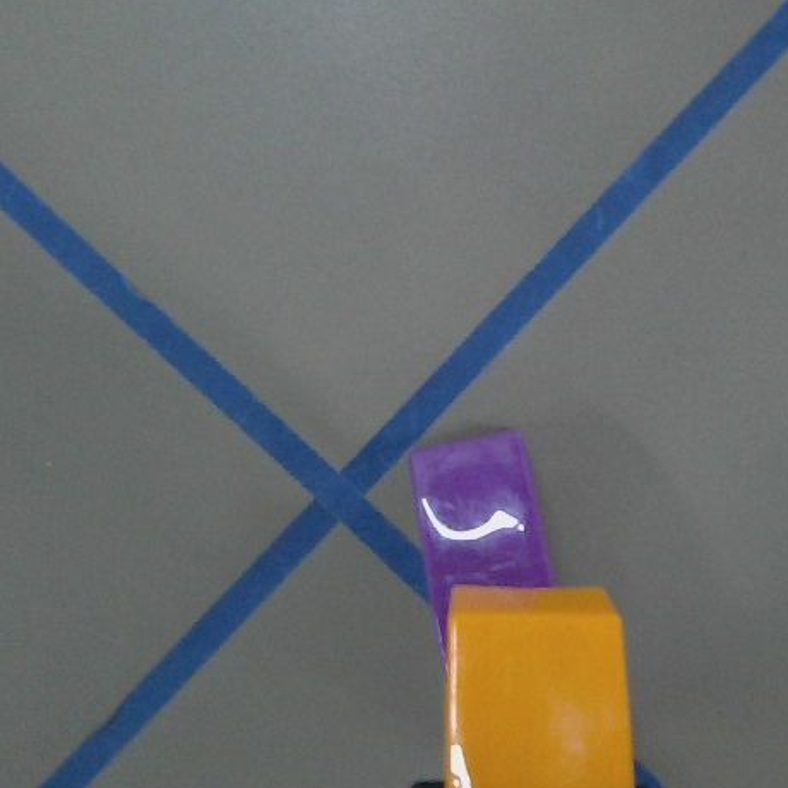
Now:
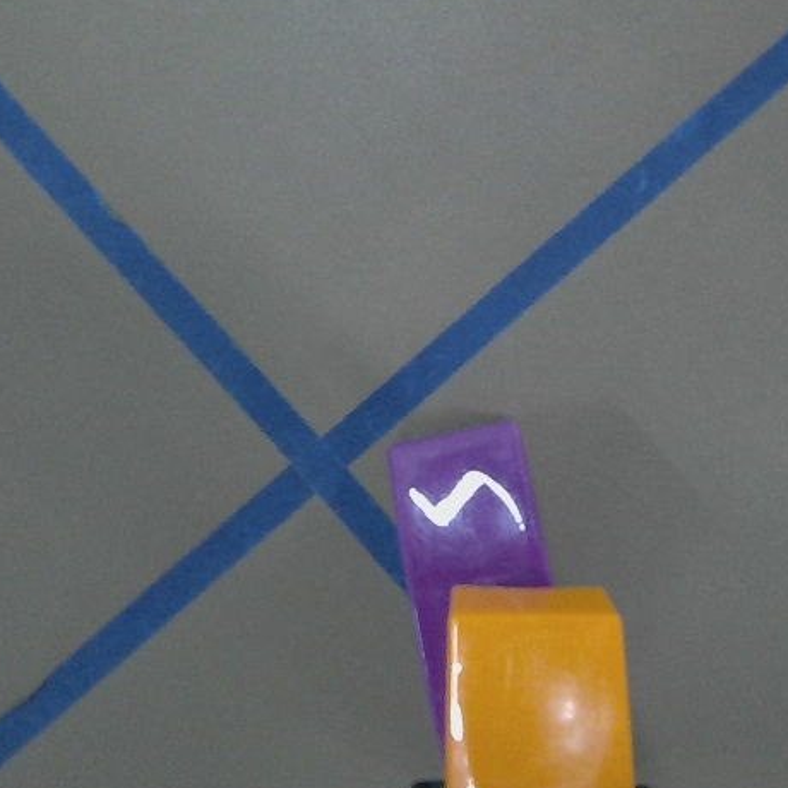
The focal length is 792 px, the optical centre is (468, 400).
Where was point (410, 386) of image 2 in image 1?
[413, 420]
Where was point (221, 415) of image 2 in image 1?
[250, 461]
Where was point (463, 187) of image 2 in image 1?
[442, 241]
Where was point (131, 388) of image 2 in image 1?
[169, 444]
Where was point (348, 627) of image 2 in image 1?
[379, 637]
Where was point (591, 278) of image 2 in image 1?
[563, 309]
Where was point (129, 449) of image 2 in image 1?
[173, 498]
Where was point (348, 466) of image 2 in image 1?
[365, 495]
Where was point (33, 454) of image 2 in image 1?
[90, 511]
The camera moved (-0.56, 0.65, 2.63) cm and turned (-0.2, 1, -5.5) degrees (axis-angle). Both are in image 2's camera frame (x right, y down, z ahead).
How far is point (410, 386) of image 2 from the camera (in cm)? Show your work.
In image 1: (413, 420)
Lens distortion: small
Corrected for the turn = (413, 420) rotated by (0.2, -1, 5.5) degrees = (398, 411)
Disparity in y = 411 - 386 = 25 px
Pixels from centre = 411 - 400 = 11 px
Depth = (focal length · move down - pixels from centre · move ahead) / disparity = (792 · 0.65 - 11 · 2.63) / 25 = (514.8 - 28.93) / 25 = 485.87 / 25 = 19.4 cm
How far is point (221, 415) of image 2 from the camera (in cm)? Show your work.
In image 1: (250, 461)
Lens distortion: small
Corrected for the turn = (250, 461) rotated by (0.2, -1, 5.5) degrees = (230, 437)
Disparity in y = 437 - 415 = 22 px
Pixels from centre = 437 - 400 = 37 px
Depth = (focal length · move down - pixels from centre · move ahead) / disparity = (792 · 0.65 - 37 · 2.63) / 22 = (514.8 - 97.31) / 22 = 417.49 / 22 = 19.0 cm
